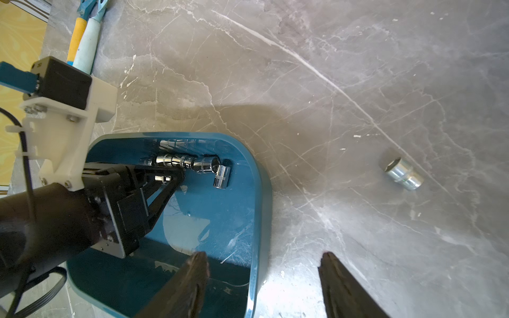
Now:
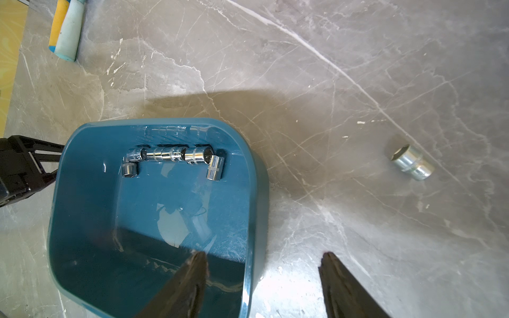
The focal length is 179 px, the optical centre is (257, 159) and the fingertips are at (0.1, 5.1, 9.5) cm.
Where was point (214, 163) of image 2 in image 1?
[221, 173]
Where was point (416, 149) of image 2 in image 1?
[408, 162]
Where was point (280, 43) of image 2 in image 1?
[282, 62]
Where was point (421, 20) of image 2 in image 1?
[411, 44]
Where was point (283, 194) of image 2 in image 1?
[285, 202]
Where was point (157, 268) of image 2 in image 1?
[165, 271]
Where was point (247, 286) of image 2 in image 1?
[252, 290]
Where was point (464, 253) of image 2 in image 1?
[454, 258]
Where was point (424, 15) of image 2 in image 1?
[413, 40]
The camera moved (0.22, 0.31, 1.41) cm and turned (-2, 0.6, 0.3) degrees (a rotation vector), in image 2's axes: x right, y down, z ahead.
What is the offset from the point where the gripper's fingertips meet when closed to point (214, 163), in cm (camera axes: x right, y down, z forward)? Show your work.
Match in image 1: (221, 173)
Lens distortion: small
Corrected for the turn = (221, 173) rotated by (2, -0.6, -0.3) degrees = (219, 167)
Disparity in x = 219 - 214 = 5 px, too small to triangulate
Depth ≈ 19.3 cm
Right of the camera = (x - centre x) * depth / focal length = (214 - 257) * 19.3 / 179 = -4.6 cm
Down from the camera = (y - centre y) * depth / focal length = (163 - 159) * 19.3 / 179 = 0.4 cm
From the fingertips = (right, down, depth) - fingertips = (-4.6, 0.4, 19.3) - (0.1, 5.1, 9.5) = (-4.7, -4.7, 9.8) cm
Is that point where the fingertips would close? no
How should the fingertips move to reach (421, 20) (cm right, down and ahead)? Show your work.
Match in image 1: (411, 44)
Lens distortion: small
Corrected for the turn = (411, 44) rotated by (2, -0.6, -0.3) degrees = (411, 35)
Disparity in y = 35 - 20 = 15 px
Pixels from centre = 35 - 159 = -124 px
Depth = (focal length * move down - pixels from centre * move ahead) / disparity = (179 * 0.31 - (-124) * 1.41) / 15 = (55.49 - (-174.84)) / 15 = 230.33 / 15 = 15.4 cm
Right of the camera ≈ 14.2 cm
Down from the camera ≈ -11.2 cm
From the fingertips = (right, down, depth) - fingertips = (14.2, -11.2, 15.4) - (0.1, 5.1, 9.5) = (14.1, -16.3, 5.9) cm
Is that point where the fingertips would close? no
